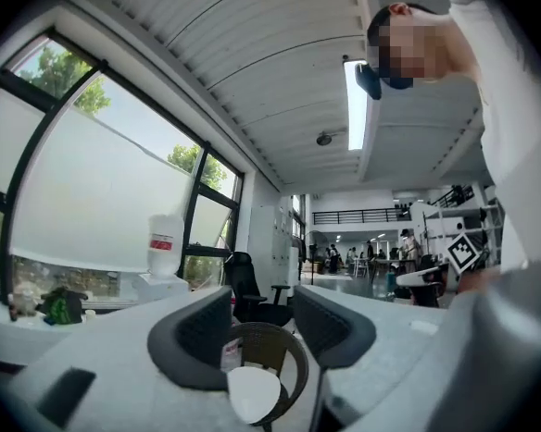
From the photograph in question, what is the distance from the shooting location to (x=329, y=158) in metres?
2.432

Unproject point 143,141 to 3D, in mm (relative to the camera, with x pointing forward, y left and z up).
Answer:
(1034, 1315, 783)

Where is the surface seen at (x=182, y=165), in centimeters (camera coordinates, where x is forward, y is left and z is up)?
(150.5, 108.2, 64.0)

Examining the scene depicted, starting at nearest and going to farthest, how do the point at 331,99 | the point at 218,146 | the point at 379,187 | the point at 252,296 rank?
the point at 252,296, the point at 331,99, the point at 218,146, the point at 379,187

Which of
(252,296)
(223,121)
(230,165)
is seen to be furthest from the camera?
(230,165)

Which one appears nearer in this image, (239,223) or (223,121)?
(223,121)

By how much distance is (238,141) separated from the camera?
1.945m

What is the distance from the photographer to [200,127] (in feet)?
4.979

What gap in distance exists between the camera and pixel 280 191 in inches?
138.70

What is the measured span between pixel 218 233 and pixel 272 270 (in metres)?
1.040

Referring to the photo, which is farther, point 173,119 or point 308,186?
point 308,186

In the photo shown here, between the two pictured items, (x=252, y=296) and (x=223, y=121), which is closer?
(x=252, y=296)

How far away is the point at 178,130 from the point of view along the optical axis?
4.605ft

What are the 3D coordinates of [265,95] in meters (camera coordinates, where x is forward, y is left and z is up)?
(1.379, 0.049, 1.452)

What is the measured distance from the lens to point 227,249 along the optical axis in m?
2.129

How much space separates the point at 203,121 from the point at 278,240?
6.496 ft

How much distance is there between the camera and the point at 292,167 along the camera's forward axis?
9.383 feet

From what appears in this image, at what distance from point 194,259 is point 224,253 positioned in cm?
50.4

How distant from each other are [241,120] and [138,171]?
1.486 m

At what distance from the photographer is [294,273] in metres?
2.739

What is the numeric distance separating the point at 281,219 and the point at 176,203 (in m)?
1.580

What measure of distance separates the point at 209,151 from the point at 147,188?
1072 mm

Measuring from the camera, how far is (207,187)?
5.954 ft
